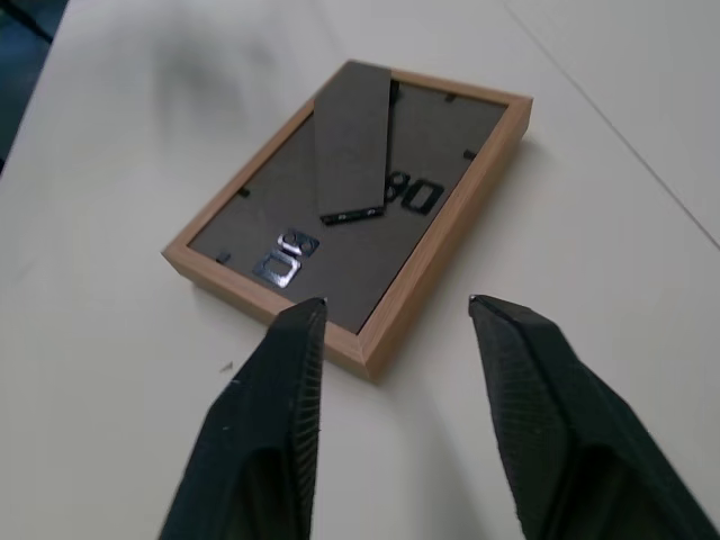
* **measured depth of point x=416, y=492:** 6in.
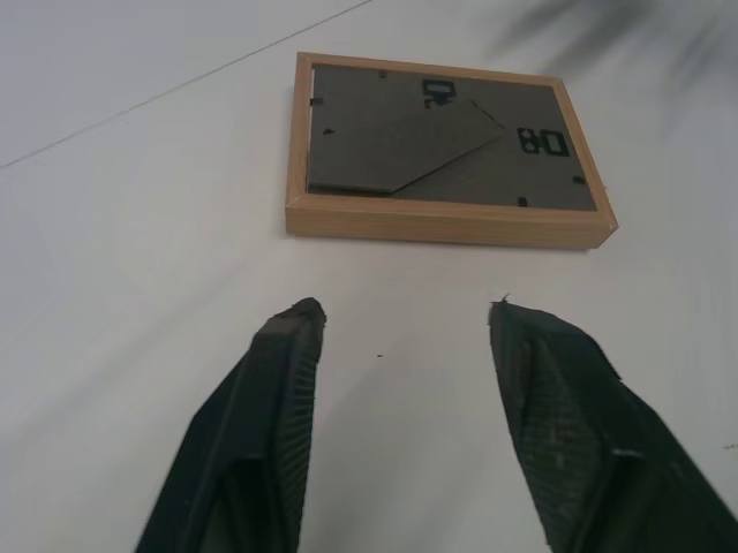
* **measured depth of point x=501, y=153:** 9in.
